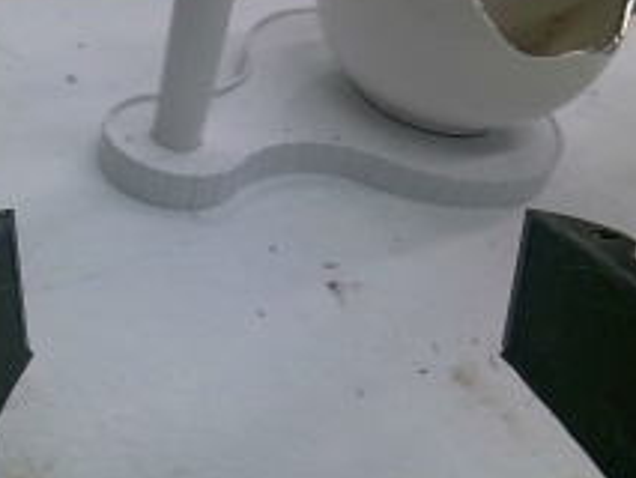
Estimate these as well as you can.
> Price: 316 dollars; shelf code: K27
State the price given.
316 dollars
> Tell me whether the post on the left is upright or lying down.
The post is standing upright, with a slight lean.
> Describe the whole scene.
A white stand with a curvy base holds an upright post and a rounded white vessel with an opening. It rests on a pale surface marked with small dark specks and brownish stains. Dark gripper fingers show at the left and right edges.
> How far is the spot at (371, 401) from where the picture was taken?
20.2 cm
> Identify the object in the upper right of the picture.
It is a rounded white vessel with an opening that has an uneven, shiny edge.
